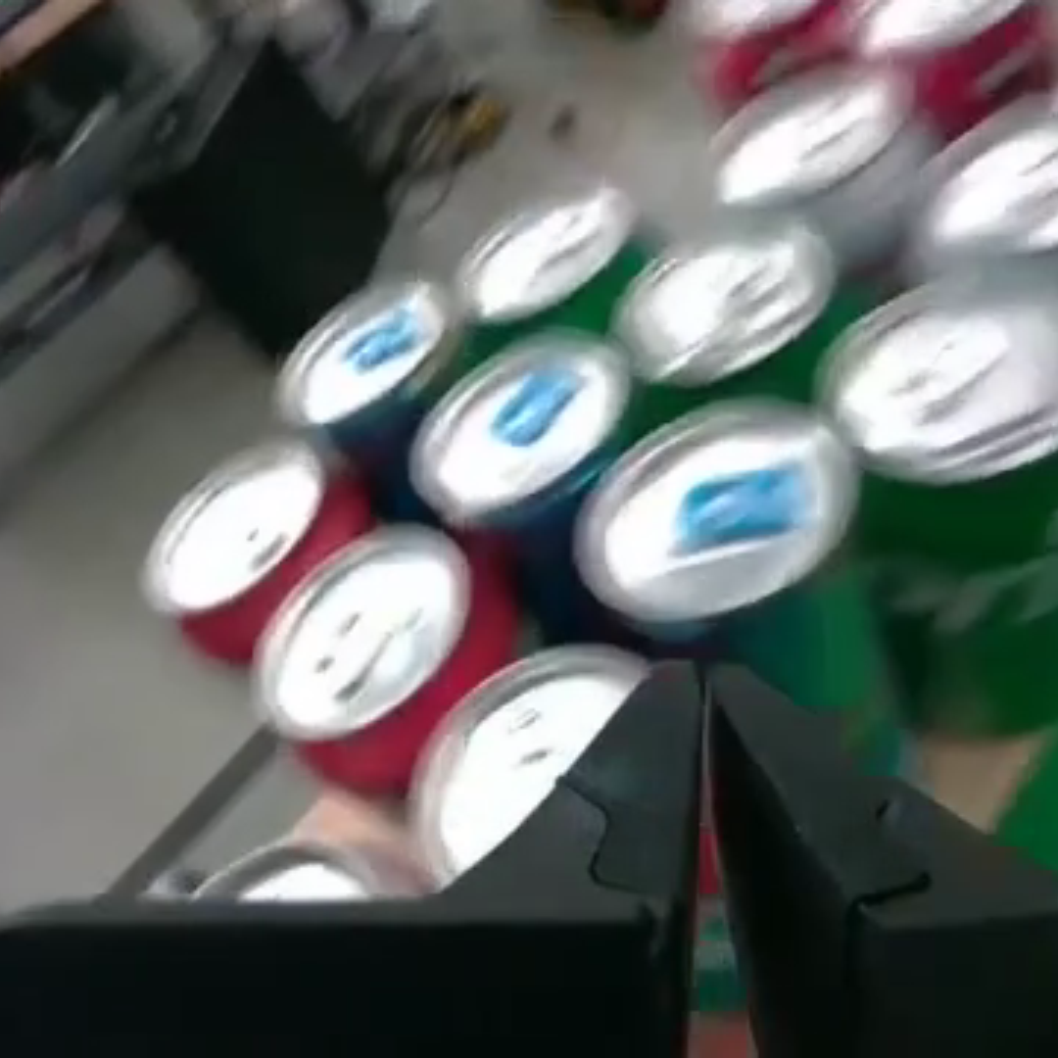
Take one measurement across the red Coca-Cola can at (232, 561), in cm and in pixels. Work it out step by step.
True span ~ 5.5 cm
Opposite edges: (180, 620), (321, 462)
Apparent span = sqrt((321 - 180)**2 + (620 - 462)**2) = 212 px
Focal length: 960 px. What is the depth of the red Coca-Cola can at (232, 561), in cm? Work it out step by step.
Distance = focal length * true span / apparent span = 960 * 5.5 / 212 = 24.9 cm
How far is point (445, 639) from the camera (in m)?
0.209
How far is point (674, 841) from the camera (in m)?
0.065
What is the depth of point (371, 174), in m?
2.592
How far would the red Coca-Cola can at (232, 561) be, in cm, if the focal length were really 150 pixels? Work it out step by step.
Distance = focal length * true span / apparent span = 150 * 5.5 / 212 = 3.9 cm
